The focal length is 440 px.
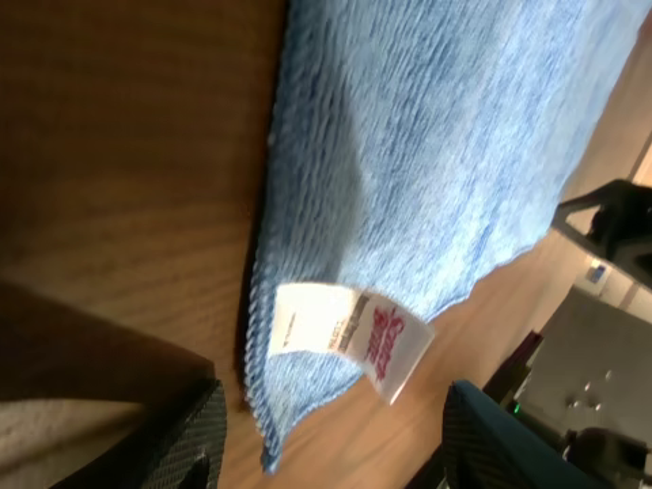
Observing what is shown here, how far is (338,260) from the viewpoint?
0.107 metres

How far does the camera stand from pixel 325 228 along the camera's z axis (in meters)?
0.098

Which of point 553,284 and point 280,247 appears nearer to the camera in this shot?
point 280,247

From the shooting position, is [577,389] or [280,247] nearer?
[280,247]

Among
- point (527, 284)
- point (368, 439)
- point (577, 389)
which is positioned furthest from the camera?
point (577, 389)

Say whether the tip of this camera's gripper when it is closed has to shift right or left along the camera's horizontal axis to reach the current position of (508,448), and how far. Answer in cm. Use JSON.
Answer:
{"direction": "right", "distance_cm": 2.7}

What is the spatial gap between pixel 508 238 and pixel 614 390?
327.5 cm

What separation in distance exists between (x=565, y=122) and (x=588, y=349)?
134.69 inches

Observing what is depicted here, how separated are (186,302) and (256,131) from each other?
0.033 m

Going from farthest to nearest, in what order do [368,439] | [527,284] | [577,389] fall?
[577,389]
[527,284]
[368,439]

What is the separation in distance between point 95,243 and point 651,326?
13.232 ft

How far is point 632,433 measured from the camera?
259.1 cm

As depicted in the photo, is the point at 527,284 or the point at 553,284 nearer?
the point at 527,284

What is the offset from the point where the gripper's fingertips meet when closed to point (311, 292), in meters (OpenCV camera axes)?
(-0.003, -0.024, 0.001)

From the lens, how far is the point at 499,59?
0.436 feet

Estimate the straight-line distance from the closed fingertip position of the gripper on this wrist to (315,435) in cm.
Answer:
7.0

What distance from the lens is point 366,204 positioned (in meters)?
0.107

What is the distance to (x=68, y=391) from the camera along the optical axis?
2.68 inches

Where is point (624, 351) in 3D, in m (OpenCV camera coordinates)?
(2.097, 0.751, 3.053)

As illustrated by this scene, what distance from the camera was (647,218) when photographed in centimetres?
33.7

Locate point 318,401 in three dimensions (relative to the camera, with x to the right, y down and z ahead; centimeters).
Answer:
(-0.2, 4.8, 13.4)

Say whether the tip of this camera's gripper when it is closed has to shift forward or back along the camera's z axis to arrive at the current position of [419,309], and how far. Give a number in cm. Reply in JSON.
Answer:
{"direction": "forward", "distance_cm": 7.5}

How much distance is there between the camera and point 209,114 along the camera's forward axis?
0.067 m

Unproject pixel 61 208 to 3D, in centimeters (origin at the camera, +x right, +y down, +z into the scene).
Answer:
(-3.3, -0.5, 5.6)

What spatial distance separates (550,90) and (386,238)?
12.1 centimetres

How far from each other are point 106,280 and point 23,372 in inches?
0.64

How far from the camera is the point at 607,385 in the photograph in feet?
9.343
